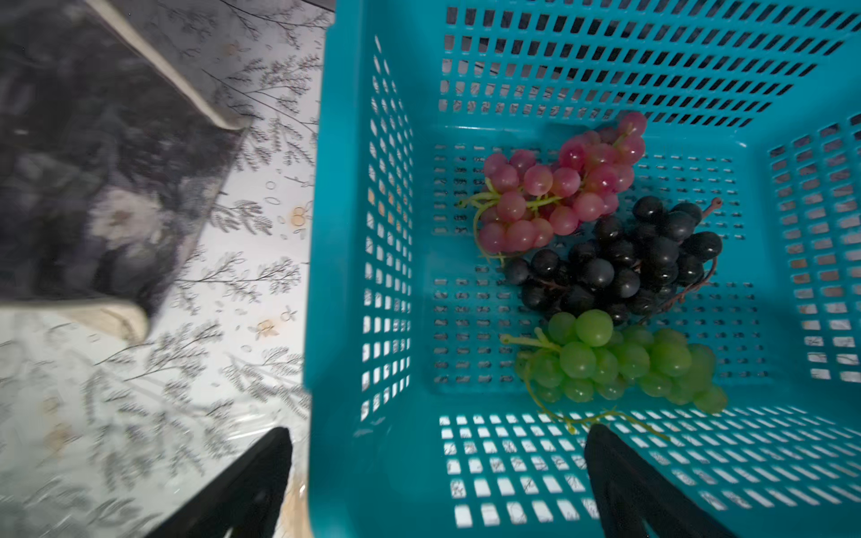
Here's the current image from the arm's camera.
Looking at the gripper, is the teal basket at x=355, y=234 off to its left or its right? Left, no doubt.
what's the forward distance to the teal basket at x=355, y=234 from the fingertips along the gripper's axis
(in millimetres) 42 millimeters.
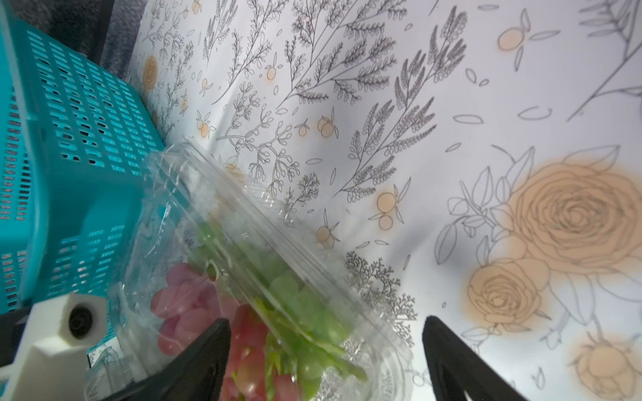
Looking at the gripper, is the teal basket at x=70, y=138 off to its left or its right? Left, no doubt.
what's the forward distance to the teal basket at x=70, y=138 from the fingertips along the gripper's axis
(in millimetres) 106 millimeters.
